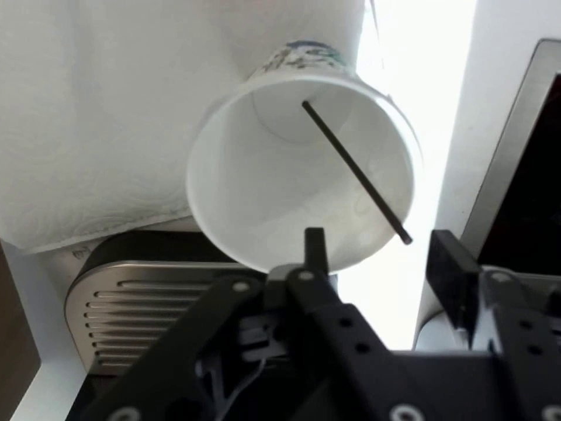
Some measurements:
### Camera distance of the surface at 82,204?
30 centimeters

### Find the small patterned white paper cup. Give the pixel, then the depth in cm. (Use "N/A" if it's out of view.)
284,176, 24 centimeters

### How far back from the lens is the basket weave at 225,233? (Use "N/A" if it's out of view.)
N/A

